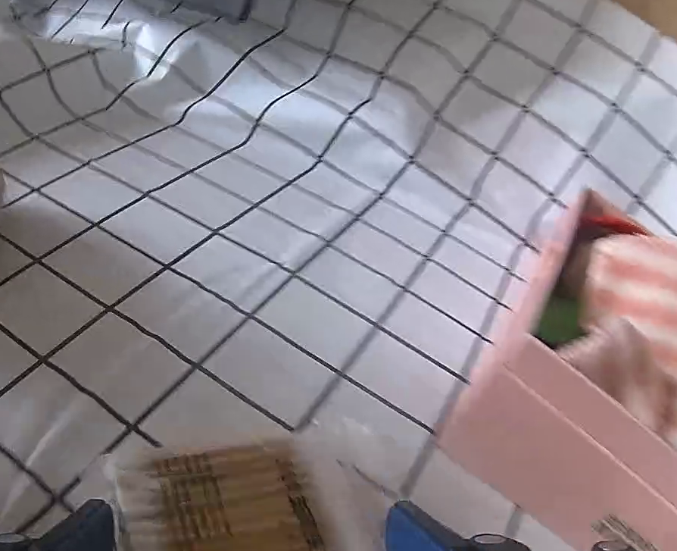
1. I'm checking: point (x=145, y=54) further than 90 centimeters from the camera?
Nope.
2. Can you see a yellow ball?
Nope.
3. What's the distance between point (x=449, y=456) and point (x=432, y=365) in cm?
The segment joining point (x=449, y=456) and point (x=432, y=365) has a length of 5.0 centimeters.
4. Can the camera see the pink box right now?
Yep.
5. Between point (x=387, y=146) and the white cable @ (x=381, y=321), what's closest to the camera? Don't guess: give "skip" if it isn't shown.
skip
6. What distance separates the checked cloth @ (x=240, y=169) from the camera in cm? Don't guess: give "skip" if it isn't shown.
The estimated depth of the checked cloth @ (x=240, y=169) from the camera is 33.5 centimeters.
